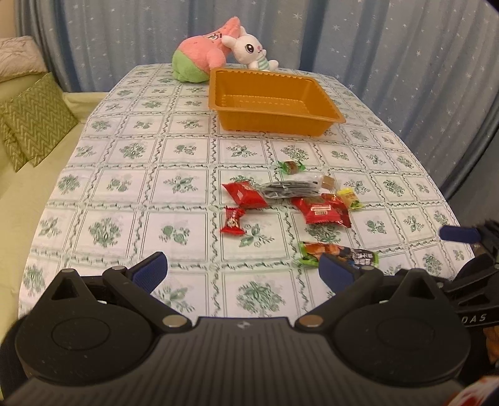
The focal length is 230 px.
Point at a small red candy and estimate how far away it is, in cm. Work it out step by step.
Pixel: (233, 213)
Opposite edges: (232, 234), (237, 207)
Size in the image = √((237 - 232)² + (234 - 207)²) = 27 px
Actual size ≈ 3.6 cm
Distance from the camera = focal length · actual size / size in the image = 230 · 3.6 / 27 = 30.7 cm
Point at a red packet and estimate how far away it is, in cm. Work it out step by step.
Pixel: (245, 195)
Opposite edges: (236, 203), (253, 188)
Size in the image = √((253 - 236)² + (203 - 188)²) = 23 px
Actual size ≈ 3.1 cm
Distance from the camera = focal length · actual size / size in the image = 230 · 3.1 / 23 = 31.0 cm
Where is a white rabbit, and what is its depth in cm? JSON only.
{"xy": [248, 51], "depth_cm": 56.7}
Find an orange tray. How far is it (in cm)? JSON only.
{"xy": [250, 100], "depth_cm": 54.5}
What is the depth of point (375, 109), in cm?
93.0
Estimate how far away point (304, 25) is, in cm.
65.8
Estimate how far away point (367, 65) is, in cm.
80.5
